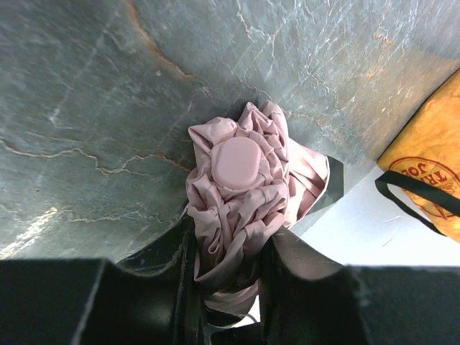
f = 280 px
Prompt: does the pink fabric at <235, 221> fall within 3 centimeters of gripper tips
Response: no

